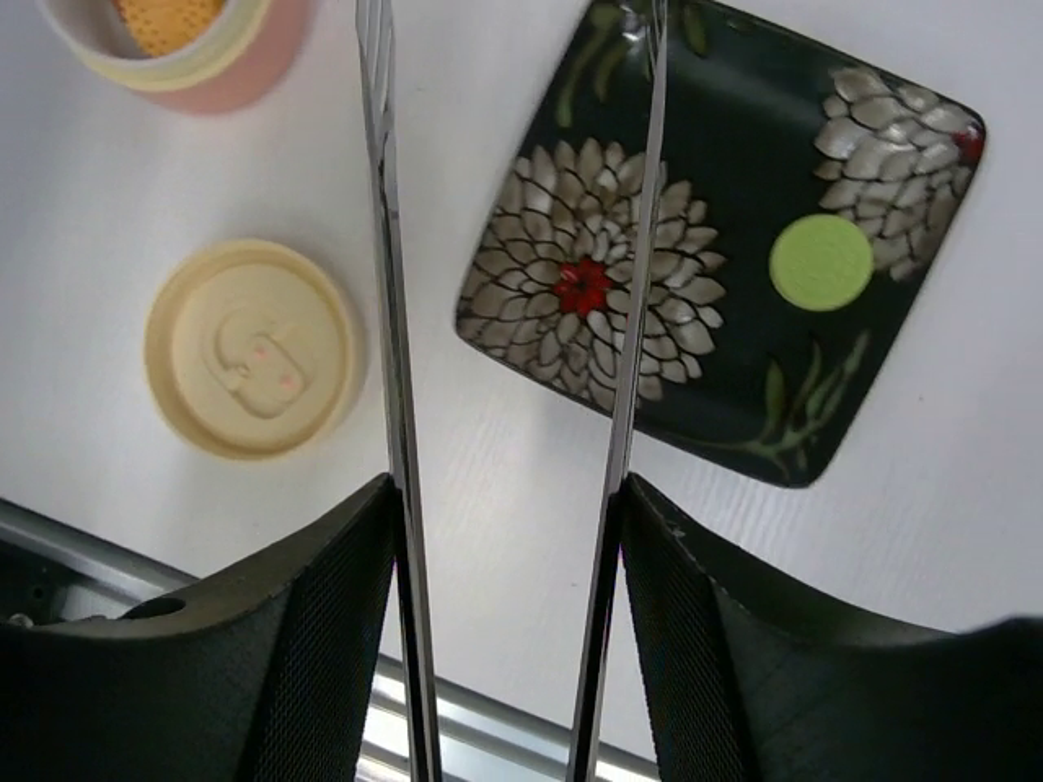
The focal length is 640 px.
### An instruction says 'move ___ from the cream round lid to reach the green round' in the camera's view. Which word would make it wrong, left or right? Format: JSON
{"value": "left"}

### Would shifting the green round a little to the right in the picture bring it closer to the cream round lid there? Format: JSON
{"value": "no"}

